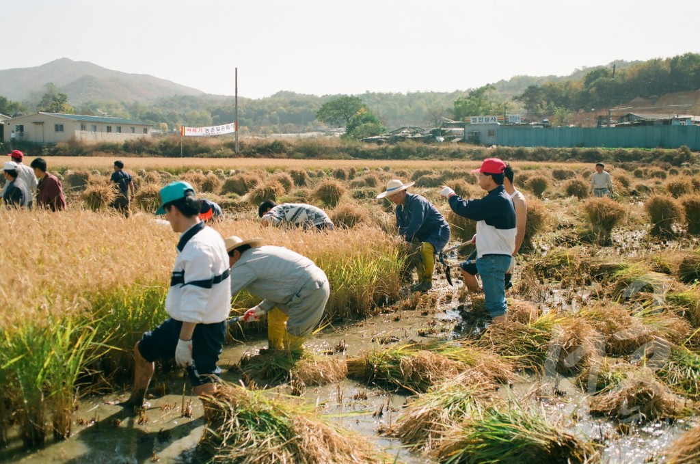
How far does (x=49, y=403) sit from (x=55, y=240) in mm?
2626

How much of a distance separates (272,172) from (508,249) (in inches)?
868

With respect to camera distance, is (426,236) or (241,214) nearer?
(426,236)

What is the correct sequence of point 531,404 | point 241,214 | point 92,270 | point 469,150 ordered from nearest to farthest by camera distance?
1. point 531,404
2. point 92,270
3. point 241,214
4. point 469,150

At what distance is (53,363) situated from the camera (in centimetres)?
364

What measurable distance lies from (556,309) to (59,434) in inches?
198

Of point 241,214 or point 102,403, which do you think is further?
point 241,214

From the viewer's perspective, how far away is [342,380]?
4891 mm

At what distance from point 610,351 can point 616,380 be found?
0.98 metres

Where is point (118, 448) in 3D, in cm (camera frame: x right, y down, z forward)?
(-143, 134, 372)

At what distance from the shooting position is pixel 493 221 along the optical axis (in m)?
5.76

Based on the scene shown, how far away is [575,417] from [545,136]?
50384 mm

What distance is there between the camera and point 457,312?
6977mm

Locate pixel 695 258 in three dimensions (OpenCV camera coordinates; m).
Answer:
(4.79, 0.37, 8.36)

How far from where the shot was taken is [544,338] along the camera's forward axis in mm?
5434

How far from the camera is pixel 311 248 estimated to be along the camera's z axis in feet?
22.9

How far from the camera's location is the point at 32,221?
263 inches

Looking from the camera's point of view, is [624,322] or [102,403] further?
[624,322]

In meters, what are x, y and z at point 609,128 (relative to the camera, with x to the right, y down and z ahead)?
(20.66, -8.28, 48.03)

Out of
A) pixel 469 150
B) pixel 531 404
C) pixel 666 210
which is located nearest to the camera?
pixel 531 404

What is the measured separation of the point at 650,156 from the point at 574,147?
710cm

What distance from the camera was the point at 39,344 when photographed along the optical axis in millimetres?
3621

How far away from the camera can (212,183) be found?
1941cm
